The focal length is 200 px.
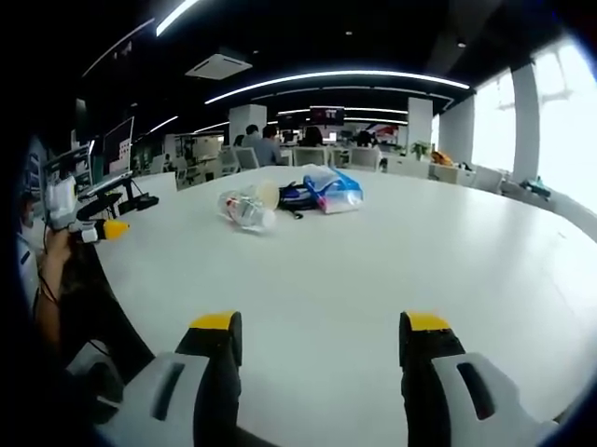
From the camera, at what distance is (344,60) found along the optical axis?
3.16 metres

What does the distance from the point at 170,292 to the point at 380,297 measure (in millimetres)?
258

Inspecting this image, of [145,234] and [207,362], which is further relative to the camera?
[145,234]

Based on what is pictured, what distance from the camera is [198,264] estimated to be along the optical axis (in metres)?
0.26

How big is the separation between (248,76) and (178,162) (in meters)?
2.87

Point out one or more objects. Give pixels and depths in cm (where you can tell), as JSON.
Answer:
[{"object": "dark cable", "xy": [293, 207]}, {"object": "bare table", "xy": [373, 271], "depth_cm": 25.1}, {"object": "bottle", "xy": [243, 210], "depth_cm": 35.3}]

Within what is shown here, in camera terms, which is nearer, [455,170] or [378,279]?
[378,279]

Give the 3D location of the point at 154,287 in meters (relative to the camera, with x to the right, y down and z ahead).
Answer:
(-0.216, 0.081, 0.198)

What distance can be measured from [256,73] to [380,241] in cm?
540.1

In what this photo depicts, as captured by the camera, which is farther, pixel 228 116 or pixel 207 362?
pixel 228 116

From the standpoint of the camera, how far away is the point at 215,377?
5.1cm

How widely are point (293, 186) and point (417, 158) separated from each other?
3.23 m

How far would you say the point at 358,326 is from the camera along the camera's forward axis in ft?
0.56

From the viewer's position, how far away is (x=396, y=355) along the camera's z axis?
0.14 metres

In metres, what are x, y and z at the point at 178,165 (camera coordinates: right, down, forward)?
(-3.445, -1.630, 4.073)

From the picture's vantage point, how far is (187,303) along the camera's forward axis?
18.5 centimetres

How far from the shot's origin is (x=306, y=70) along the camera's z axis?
3479mm

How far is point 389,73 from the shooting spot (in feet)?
10.09
